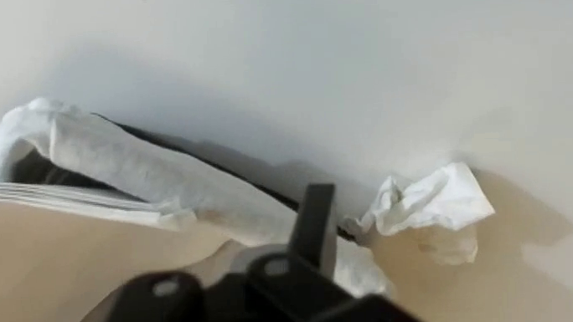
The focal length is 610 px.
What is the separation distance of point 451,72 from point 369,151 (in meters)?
0.064

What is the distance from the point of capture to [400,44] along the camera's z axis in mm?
328

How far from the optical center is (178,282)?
112 millimetres

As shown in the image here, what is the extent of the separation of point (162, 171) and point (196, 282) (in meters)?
0.156

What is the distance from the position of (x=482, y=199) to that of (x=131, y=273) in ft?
0.629

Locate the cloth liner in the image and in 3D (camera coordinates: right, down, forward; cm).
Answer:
(135, 168), at (-5.9, 0.3, 26.0)

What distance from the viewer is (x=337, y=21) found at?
323 millimetres

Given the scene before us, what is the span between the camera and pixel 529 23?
0.326 metres

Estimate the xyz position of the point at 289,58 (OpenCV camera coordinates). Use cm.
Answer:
(0.2, -5.4, 32.8)

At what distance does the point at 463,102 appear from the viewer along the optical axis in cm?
33.9

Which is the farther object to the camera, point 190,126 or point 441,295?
point 441,295

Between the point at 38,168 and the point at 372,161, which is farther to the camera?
the point at 372,161

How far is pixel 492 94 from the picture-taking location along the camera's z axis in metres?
0.338

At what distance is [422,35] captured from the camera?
32.6cm

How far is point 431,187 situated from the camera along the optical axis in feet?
1.088

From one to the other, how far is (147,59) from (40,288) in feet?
0.391

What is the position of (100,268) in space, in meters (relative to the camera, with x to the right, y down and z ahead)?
(-0.090, 0.053, 0.325)

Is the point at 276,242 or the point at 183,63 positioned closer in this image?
the point at 276,242
